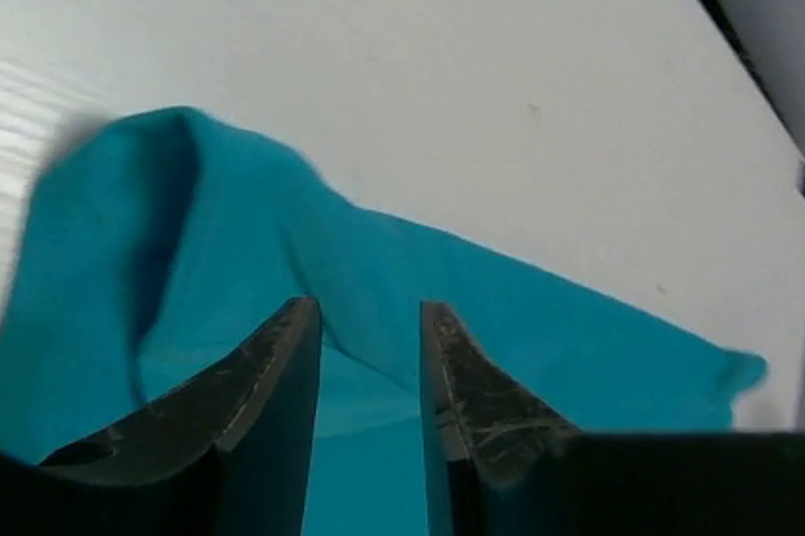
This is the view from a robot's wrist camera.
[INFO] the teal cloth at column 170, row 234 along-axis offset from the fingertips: 7 centimetres
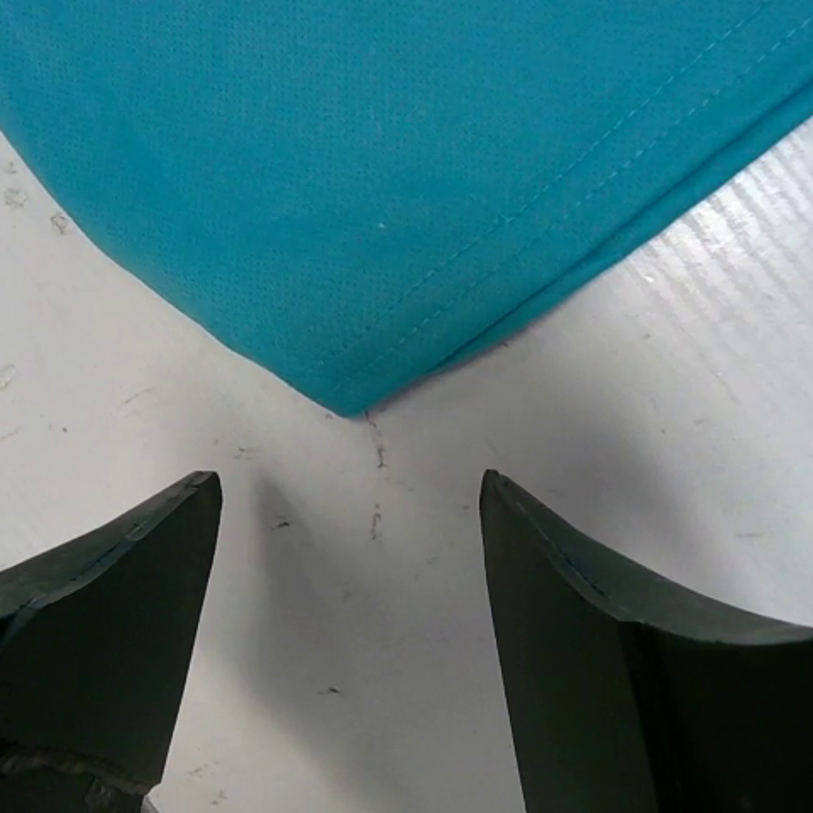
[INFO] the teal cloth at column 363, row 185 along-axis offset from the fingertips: 5 centimetres
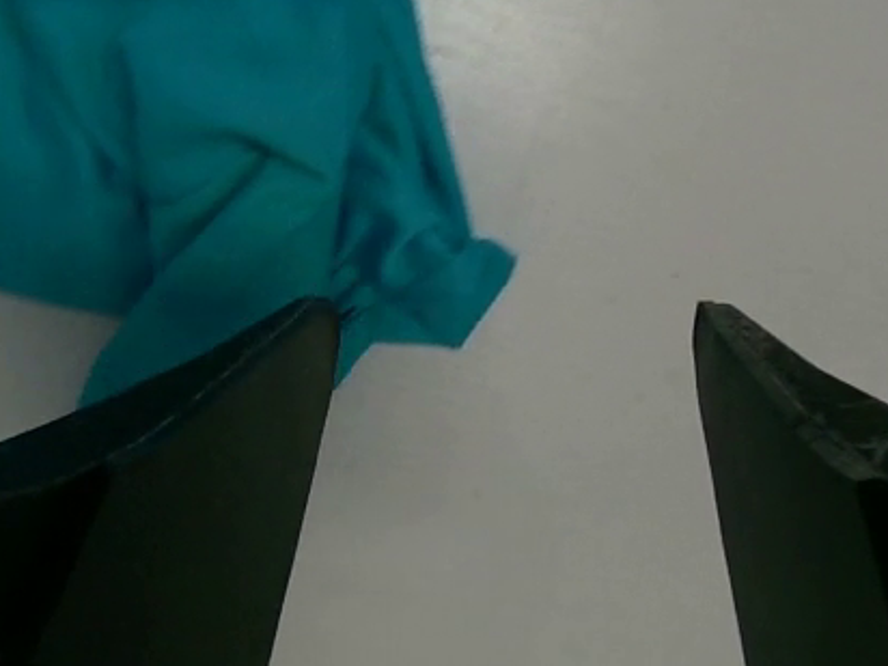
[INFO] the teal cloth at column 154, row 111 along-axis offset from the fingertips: 9 centimetres
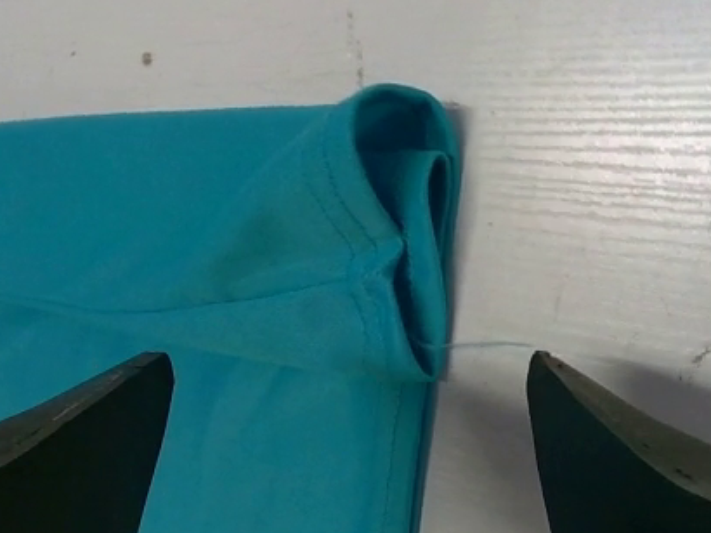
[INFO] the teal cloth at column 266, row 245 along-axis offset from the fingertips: 7 centimetres
